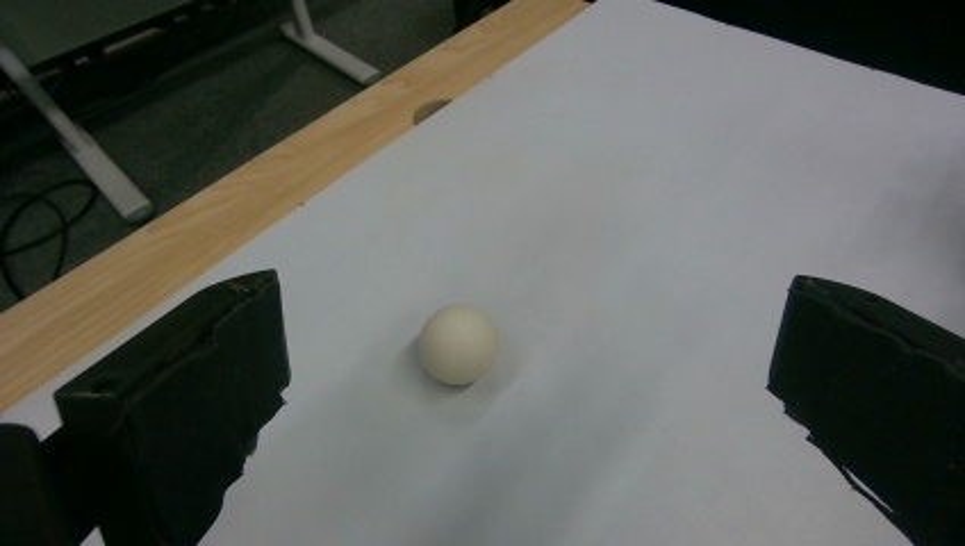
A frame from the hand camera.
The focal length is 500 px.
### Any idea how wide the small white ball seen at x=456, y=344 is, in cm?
4.3 cm

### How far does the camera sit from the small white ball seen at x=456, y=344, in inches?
9.4 in

